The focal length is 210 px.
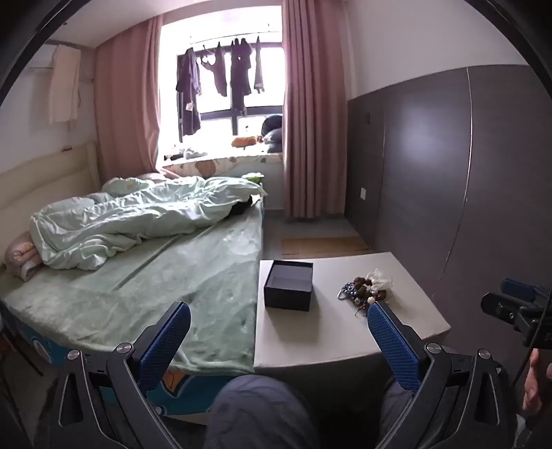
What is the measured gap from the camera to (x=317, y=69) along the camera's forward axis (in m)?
1.33

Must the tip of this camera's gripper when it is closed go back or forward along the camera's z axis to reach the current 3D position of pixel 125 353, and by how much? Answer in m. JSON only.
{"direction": "back", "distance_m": 0.071}

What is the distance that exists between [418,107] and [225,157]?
1.62 m

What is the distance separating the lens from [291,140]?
1638 millimetres

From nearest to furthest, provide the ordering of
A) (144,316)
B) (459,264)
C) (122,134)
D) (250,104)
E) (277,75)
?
(144,316) < (459,264) < (122,134) < (277,75) < (250,104)

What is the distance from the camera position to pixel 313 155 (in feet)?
5.53

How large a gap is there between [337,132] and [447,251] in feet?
4.53

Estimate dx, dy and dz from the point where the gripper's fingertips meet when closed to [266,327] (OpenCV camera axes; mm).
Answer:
(-22, 141, 273)

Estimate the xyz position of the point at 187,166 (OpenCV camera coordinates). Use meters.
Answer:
(-0.854, -0.697, 1.809)

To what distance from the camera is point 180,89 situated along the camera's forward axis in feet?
5.33

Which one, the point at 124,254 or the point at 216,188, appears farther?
the point at 216,188

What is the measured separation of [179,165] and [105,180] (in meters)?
0.92

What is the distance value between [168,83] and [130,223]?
196.4 centimetres

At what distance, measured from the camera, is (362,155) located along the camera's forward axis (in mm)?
1472

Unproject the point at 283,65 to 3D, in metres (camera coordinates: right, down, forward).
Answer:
(0.050, -1.511, 1.378)

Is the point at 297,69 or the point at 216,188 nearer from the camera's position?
the point at 216,188

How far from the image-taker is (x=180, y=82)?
1587 millimetres

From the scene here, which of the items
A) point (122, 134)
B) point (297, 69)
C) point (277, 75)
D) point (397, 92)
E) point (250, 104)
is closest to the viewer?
point (397, 92)

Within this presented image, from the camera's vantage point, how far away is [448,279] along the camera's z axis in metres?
0.67

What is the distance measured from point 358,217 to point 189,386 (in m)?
1.70

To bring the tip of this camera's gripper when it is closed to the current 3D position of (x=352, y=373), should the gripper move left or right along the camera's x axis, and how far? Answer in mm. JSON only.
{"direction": "right", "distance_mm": 150}

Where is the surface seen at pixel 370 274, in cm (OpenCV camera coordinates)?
(23.1, 8.5, 48.5)

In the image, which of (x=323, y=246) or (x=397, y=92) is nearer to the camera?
(x=397, y=92)

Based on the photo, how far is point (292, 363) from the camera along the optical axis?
0.32 metres

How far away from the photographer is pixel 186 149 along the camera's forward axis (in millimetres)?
2088

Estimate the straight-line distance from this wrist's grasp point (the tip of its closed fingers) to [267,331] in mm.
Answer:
302

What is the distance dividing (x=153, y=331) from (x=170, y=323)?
1.0 cm
